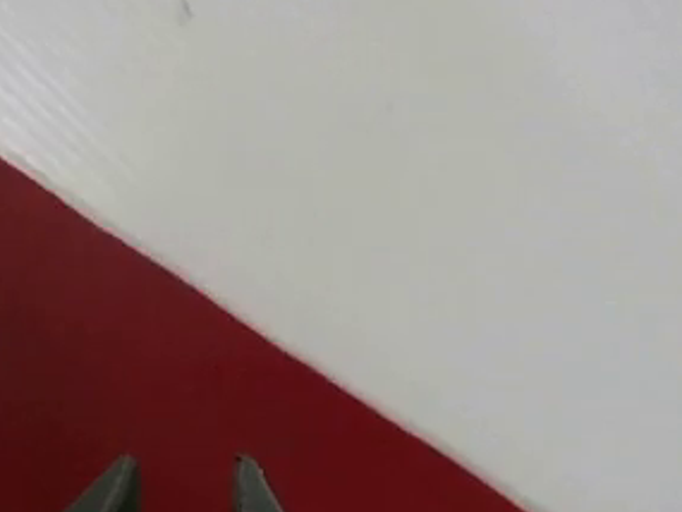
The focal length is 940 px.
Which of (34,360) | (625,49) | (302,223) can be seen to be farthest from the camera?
(625,49)

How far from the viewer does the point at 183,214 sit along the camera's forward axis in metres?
0.301

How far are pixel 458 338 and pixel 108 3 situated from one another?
0.165 metres

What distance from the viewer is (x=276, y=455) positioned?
12.25 inches

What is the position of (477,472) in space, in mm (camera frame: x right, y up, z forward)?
(50, -80, 350)

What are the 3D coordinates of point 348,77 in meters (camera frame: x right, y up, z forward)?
(0.001, 0.059, 0.327)

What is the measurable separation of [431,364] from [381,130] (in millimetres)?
84

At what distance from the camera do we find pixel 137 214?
0.295m

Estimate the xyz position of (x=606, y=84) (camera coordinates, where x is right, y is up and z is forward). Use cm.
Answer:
(9.7, 6.2, 37.3)

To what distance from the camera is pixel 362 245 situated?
0.329 metres

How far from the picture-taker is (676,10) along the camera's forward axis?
38.7cm

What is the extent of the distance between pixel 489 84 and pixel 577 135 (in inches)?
1.65

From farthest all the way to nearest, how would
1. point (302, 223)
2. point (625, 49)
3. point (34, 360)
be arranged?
point (625, 49) > point (302, 223) > point (34, 360)

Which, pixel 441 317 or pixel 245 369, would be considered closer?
pixel 245 369

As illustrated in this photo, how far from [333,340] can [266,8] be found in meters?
0.111

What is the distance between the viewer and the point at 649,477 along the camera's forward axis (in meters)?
0.385

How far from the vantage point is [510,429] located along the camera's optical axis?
1.169 ft

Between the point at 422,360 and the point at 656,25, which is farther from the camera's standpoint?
the point at 656,25

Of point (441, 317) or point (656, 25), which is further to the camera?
point (656, 25)

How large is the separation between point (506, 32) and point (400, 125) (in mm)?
54

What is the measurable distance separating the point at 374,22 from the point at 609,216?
0.389 feet

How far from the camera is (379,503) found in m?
0.328

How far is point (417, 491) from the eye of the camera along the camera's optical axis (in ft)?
1.101
